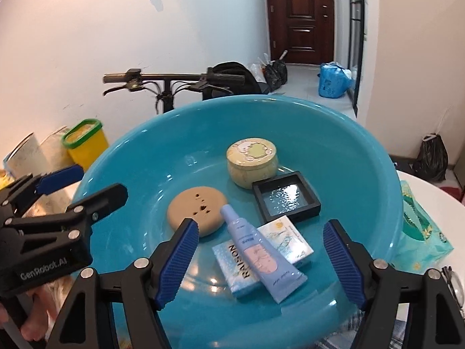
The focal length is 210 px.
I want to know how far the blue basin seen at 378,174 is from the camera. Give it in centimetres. 16.4 centimeters.
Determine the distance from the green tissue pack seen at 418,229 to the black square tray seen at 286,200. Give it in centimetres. 16.0 centimeters.
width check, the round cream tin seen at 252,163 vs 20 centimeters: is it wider No.
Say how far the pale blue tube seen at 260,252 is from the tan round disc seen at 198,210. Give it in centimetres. 10.5 centimeters.
